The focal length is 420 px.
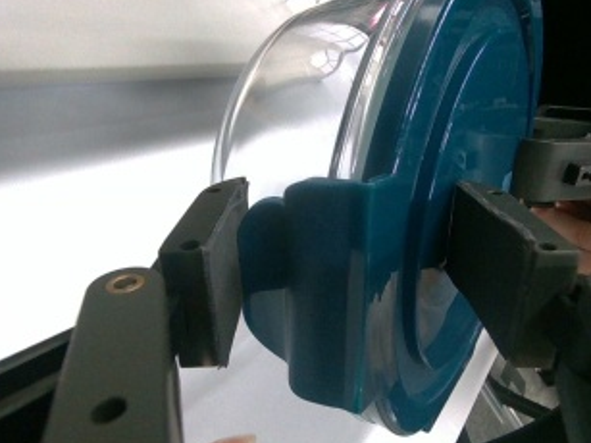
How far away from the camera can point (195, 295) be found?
0.260 feet

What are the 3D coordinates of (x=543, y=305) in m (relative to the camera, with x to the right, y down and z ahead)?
(0.047, 0.016, 0.075)

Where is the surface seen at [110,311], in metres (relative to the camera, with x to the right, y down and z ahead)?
(-0.029, 0.014, 0.068)

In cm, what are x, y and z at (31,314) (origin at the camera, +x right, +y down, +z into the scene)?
(-10.3, 3.7, 17.0)

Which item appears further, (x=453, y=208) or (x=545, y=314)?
(x=453, y=208)

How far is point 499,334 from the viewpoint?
0.276ft

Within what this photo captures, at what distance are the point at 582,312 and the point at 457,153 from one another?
0.176 feet

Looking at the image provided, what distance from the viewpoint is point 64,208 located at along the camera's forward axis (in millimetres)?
196

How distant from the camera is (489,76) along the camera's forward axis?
118 millimetres

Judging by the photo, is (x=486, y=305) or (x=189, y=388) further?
(x=189, y=388)

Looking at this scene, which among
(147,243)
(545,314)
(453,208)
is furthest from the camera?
(147,243)

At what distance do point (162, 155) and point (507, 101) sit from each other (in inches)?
7.10

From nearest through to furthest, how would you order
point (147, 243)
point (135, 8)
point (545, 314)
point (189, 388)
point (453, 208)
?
point (545, 314)
point (453, 208)
point (189, 388)
point (147, 243)
point (135, 8)

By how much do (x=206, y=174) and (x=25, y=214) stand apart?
9.7 cm

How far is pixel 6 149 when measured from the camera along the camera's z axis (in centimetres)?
19.4

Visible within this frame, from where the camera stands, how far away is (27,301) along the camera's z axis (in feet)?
0.56

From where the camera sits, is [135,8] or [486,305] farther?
[135,8]

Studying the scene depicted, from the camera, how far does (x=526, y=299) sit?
2.97 inches

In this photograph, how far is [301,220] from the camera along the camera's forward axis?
8.7 cm

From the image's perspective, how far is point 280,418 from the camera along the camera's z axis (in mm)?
210

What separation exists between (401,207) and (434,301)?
0.130 ft

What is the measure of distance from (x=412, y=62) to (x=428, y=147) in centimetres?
1.9

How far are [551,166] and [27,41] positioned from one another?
239 mm
